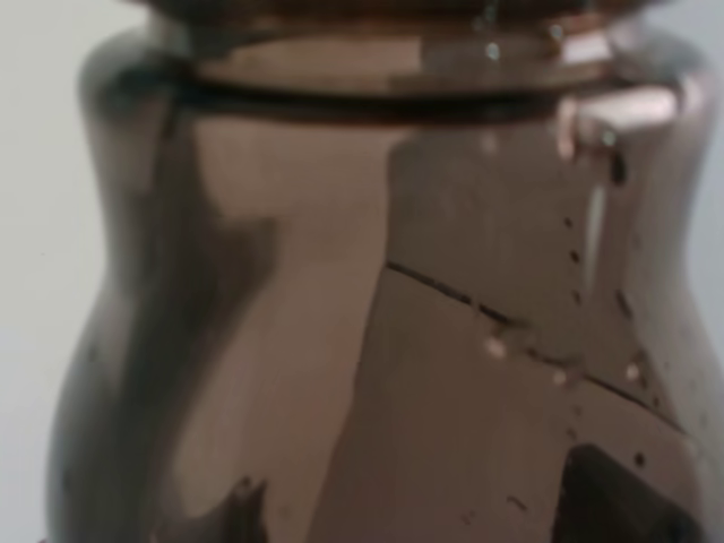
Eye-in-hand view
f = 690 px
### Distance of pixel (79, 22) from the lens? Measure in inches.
9.6 in.

